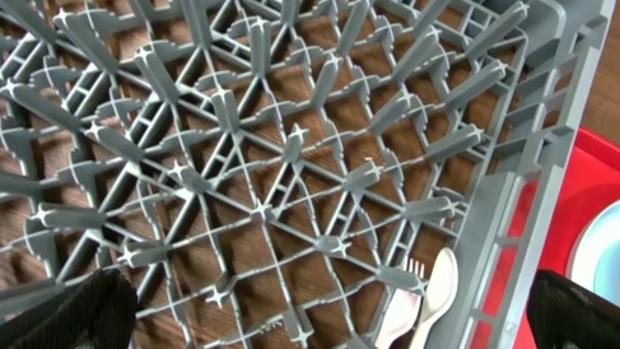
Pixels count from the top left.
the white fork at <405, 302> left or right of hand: right
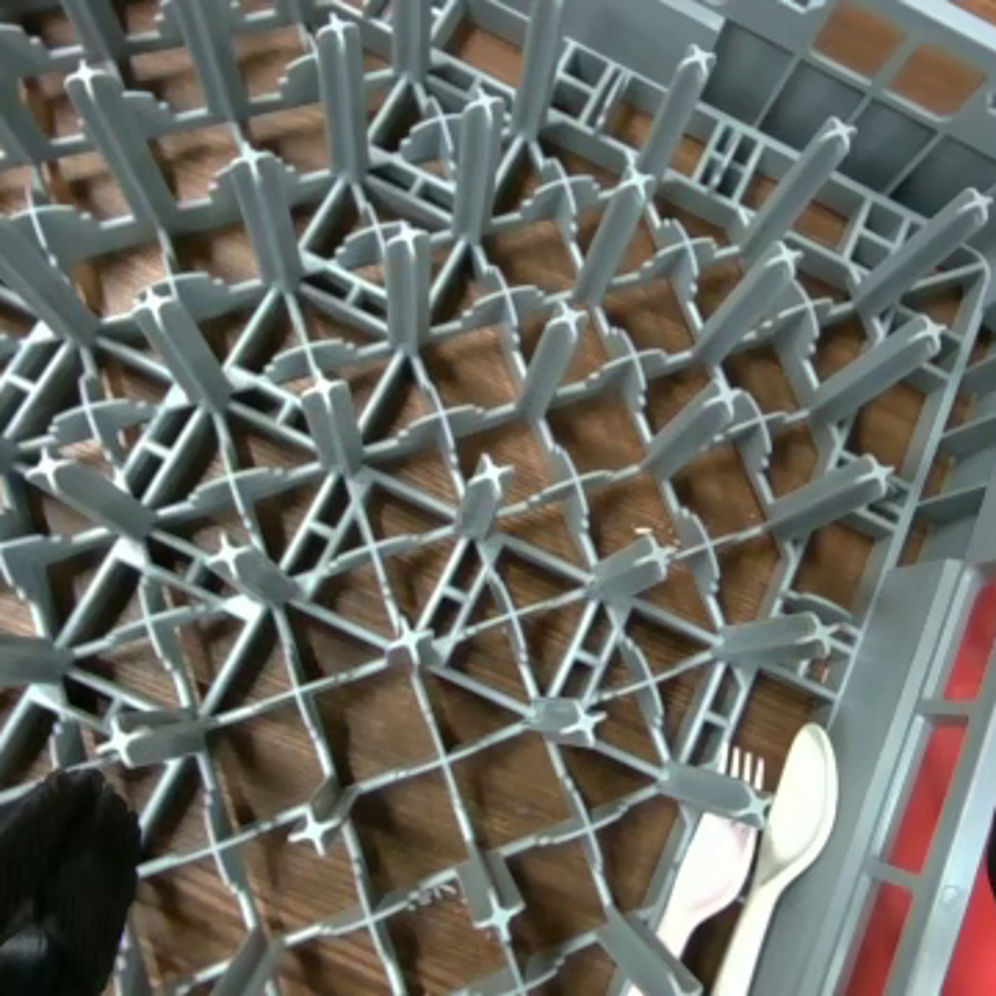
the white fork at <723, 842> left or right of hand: right
